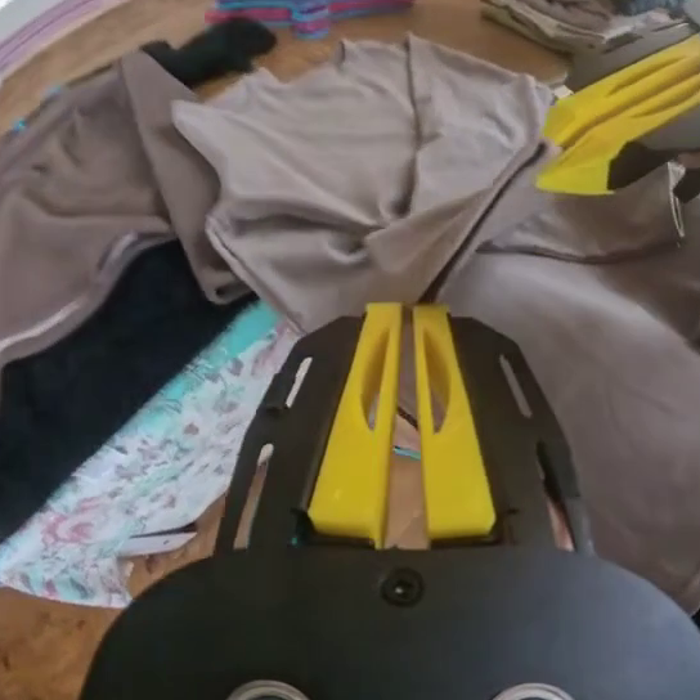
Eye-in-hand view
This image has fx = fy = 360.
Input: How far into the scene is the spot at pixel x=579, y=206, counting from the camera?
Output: Approximately 31.4 cm.
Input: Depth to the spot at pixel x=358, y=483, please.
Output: About 7.2 cm.
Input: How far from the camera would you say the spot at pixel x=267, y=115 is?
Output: 40.7 cm or so.
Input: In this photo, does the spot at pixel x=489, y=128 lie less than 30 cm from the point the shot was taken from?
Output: No
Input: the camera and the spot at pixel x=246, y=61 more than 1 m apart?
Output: No
